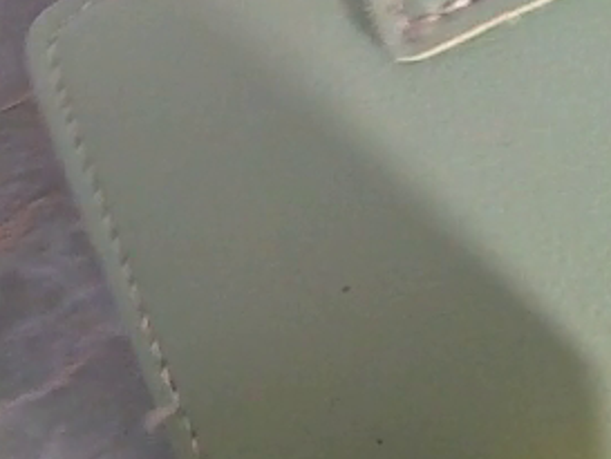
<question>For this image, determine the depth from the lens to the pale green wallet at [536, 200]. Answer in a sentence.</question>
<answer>In camera coordinates, the pale green wallet at [536, 200] has a depth of 9.0 cm.</answer>
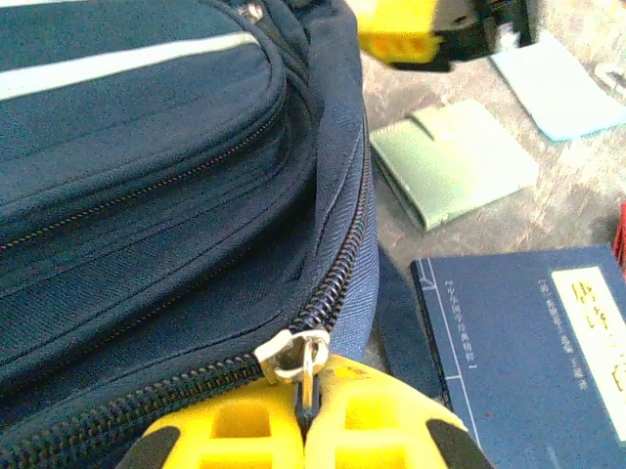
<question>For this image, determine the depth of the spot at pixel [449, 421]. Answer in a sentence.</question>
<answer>In camera coordinates, the spot at pixel [449, 421] has a depth of 6.3 cm.</answer>
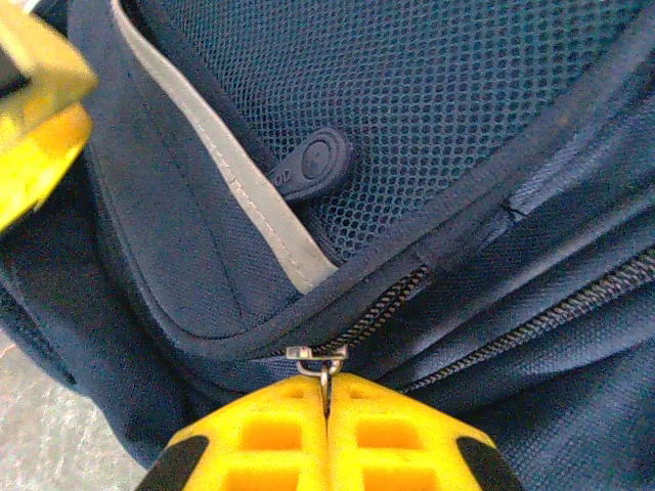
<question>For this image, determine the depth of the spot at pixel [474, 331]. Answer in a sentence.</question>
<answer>In camera coordinates, the spot at pixel [474, 331] has a depth of 8.6 cm.</answer>
